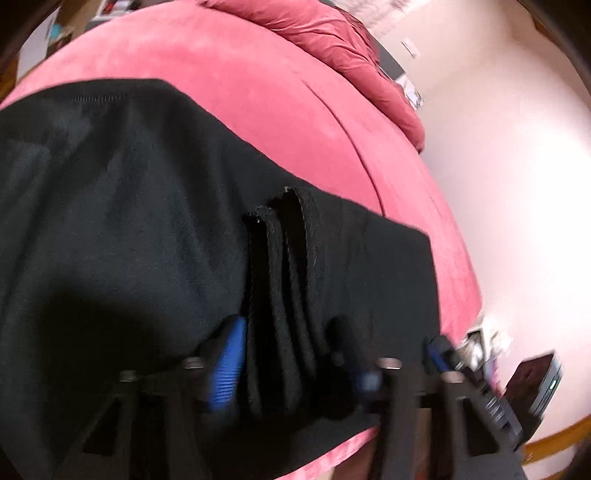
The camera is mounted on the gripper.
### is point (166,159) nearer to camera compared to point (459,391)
No

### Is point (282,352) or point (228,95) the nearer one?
Point (282,352)

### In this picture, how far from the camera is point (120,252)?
8.5 centimetres

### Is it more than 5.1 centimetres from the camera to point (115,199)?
Yes

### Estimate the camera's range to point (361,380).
6.8 centimetres

